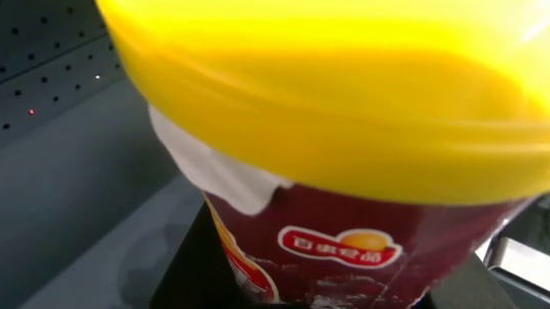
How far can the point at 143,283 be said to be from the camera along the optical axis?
242 mm

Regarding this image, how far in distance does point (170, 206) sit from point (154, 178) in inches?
1.34

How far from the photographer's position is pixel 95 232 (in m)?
0.264

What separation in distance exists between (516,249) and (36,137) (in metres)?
0.528

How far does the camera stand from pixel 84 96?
14.12 inches

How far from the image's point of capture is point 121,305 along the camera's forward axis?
0.230 meters

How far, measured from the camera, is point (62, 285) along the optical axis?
0.235 metres

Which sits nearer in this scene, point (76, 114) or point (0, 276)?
point (0, 276)

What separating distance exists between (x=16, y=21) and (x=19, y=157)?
116 mm

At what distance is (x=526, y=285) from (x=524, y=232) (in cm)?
7.3

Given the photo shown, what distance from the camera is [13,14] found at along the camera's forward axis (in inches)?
11.10

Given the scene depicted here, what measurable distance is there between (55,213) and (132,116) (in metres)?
0.124

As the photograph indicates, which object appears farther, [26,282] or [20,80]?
[20,80]

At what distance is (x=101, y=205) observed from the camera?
28.1cm

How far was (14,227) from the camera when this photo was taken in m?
0.259

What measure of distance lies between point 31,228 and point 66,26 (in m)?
0.186

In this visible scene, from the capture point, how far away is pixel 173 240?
266 mm

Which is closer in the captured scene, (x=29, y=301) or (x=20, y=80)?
(x=29, y=301)

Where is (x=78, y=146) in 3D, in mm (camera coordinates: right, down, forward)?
(-185, -8, 319)

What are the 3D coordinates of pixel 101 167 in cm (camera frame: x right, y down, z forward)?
(-15.7, 1.2, 30.5)

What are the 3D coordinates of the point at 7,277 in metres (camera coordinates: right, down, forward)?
(-0.188, 0.087, 0.235)
